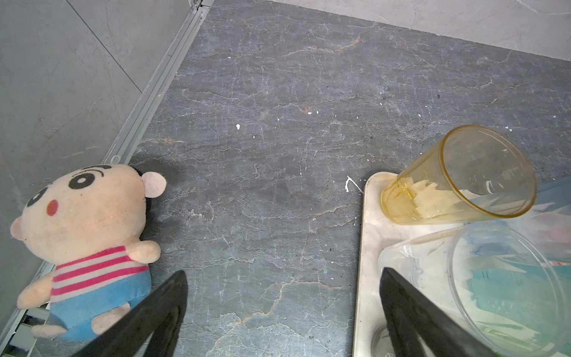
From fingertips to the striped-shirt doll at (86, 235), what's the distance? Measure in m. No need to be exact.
0.23 meters.
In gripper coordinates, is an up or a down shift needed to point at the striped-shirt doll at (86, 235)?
Down.
